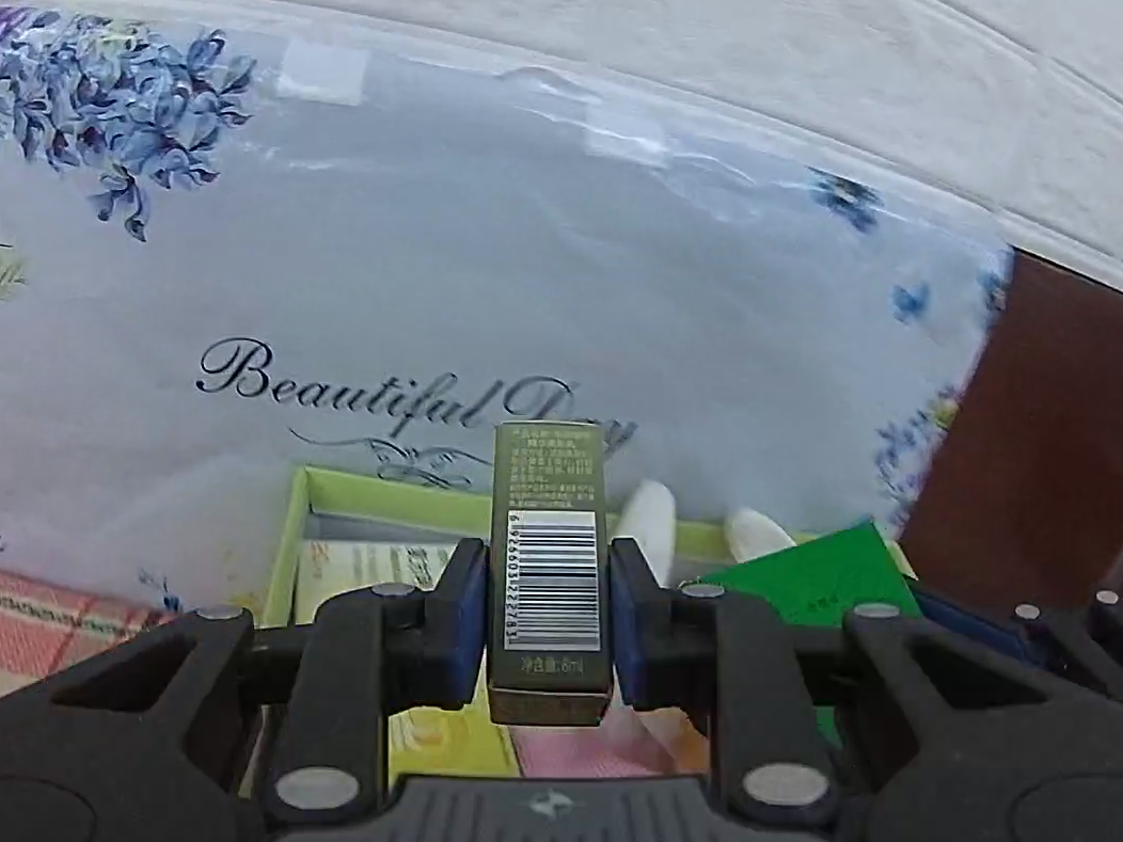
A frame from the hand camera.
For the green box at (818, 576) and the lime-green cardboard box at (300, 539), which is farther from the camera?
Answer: The lime-green cardboard box
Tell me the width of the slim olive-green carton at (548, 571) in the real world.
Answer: About 0.8in
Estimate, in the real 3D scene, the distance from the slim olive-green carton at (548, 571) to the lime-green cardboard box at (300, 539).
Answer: About 7.1in
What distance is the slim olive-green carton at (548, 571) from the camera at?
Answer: About 5.1in
